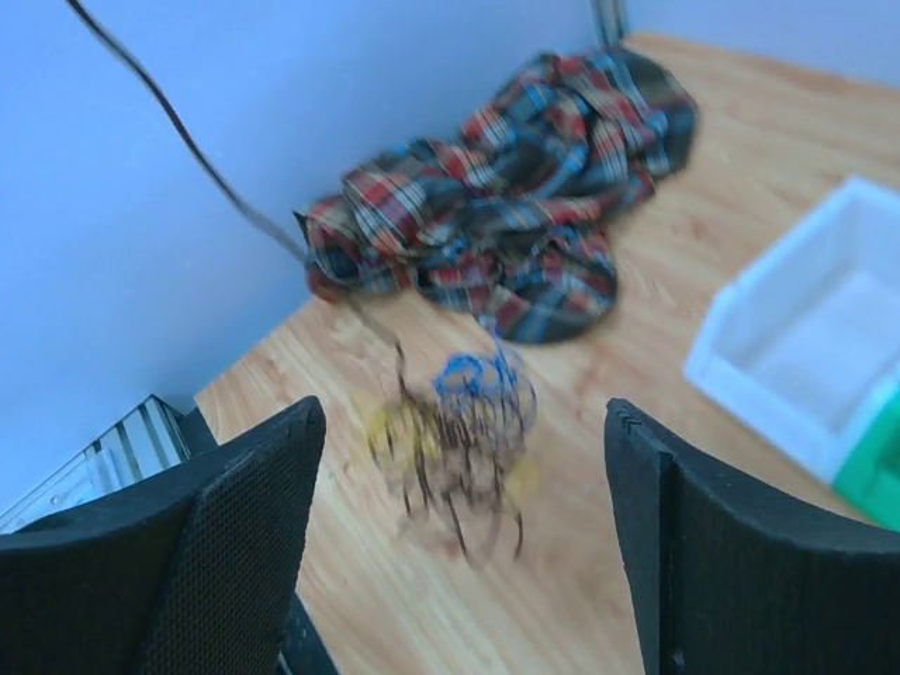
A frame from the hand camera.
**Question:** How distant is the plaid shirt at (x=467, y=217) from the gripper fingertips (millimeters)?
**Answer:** 431 mm.

